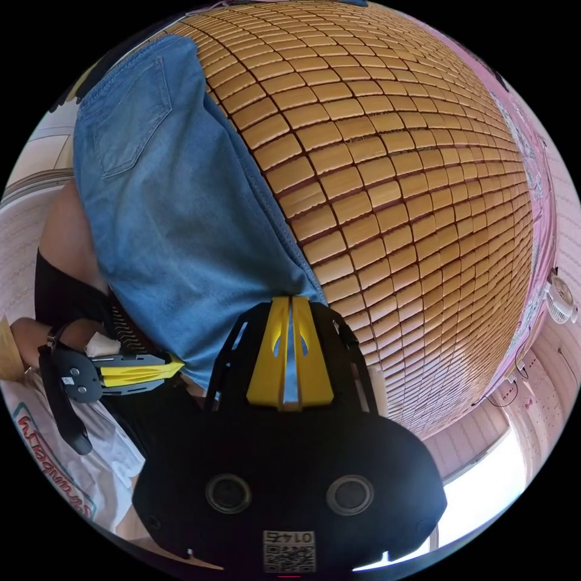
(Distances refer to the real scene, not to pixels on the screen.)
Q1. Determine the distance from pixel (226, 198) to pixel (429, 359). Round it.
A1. 15 inches

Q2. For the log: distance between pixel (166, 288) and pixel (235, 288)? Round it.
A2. 3 inches

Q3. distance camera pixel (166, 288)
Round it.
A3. 6 inches

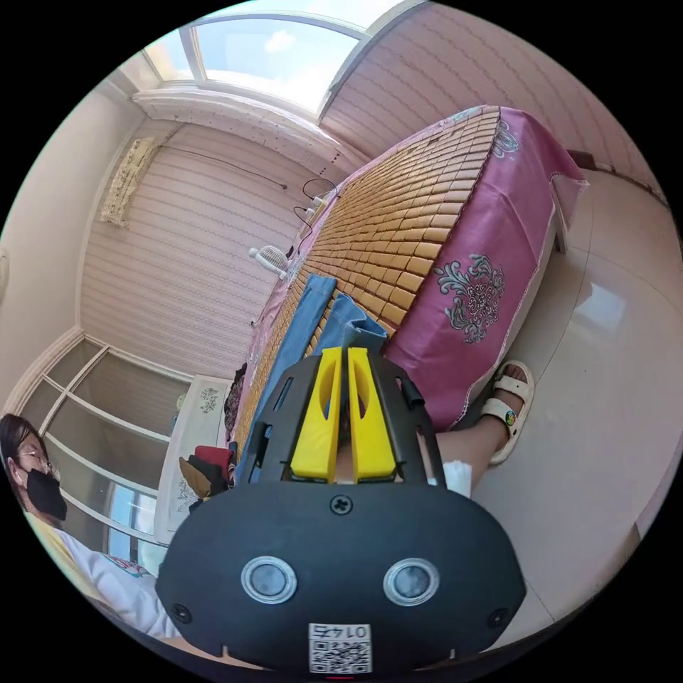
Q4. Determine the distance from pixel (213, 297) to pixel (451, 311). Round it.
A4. 92 inches

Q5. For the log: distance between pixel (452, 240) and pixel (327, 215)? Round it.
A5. 35 inches

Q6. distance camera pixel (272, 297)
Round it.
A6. 65 inches

